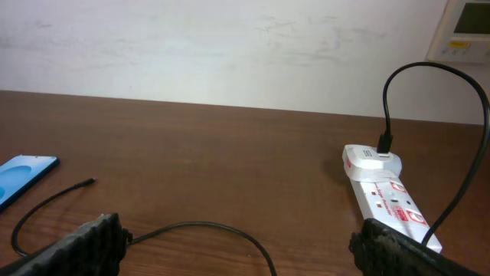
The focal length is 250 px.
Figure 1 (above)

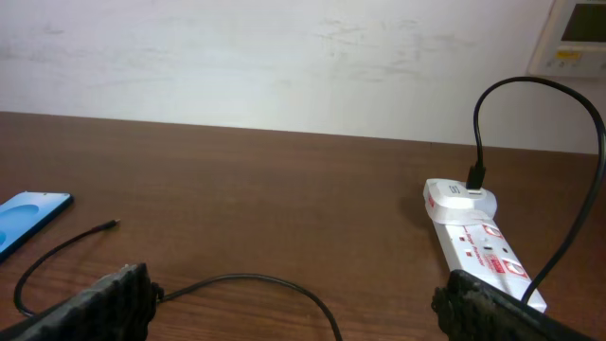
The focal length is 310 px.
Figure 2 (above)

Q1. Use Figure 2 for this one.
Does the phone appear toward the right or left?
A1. left

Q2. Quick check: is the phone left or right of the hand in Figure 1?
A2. left

